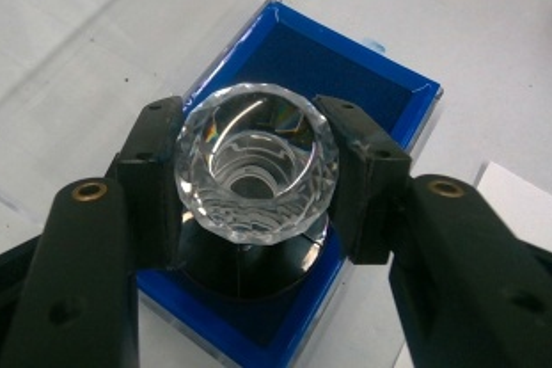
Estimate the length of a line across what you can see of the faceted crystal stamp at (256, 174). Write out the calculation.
Physical size ~ 4.0 cm
Edge pixels: (256, 84), (256, 244)
Size in pixels = 244 - 84 = 160 px
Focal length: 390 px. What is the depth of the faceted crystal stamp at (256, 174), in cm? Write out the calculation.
Distance = focal length * physical size / size in pixels = 390 * 4.0 / 160 = 9.8 cm
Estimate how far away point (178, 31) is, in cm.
19.0
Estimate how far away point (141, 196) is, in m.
0.081
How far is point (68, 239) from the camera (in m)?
0.064
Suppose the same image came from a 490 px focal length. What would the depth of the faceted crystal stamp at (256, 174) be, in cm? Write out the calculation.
Distance = focal length * physical size / size in pixels = 490 * 4.0 / 160 = 12.2 cm
